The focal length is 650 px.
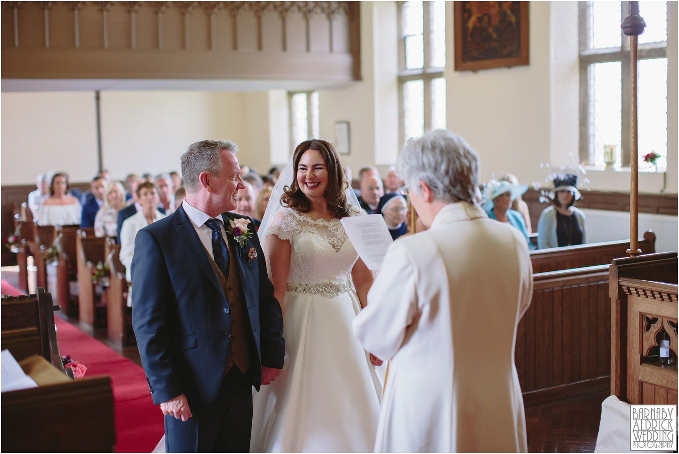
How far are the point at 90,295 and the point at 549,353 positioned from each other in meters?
4.83

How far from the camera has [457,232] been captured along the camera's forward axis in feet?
6.05

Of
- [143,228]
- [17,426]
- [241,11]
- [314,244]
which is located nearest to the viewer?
[17,426]

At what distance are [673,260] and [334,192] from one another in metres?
2.00

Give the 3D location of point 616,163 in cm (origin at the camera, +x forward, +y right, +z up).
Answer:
(894, 378, 87)

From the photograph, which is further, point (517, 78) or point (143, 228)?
point (517, 78)

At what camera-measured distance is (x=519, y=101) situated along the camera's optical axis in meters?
9.94

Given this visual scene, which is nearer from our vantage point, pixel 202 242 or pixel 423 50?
pixel 202 242

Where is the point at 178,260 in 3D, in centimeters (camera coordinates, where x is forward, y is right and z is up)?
(235, -58, -12)

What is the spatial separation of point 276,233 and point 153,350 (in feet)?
2.63

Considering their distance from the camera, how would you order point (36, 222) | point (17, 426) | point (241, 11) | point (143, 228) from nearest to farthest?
point (17, 426), point (143, 228), point (36, 222), point (241, 11)

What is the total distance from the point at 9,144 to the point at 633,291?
1463cm

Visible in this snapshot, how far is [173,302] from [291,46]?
408 inches

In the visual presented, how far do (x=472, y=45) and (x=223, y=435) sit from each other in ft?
30.2

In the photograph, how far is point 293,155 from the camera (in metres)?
2.94

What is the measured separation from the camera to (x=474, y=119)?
10.7 m

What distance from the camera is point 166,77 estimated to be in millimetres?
11086

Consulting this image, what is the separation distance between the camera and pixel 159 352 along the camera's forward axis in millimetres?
2277

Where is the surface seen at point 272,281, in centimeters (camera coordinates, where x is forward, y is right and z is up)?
(286, -29, -24)

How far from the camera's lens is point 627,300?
133 inches

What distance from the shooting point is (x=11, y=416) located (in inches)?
69.7

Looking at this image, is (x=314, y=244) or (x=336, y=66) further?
(x=336, y=66)

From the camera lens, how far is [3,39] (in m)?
10.1
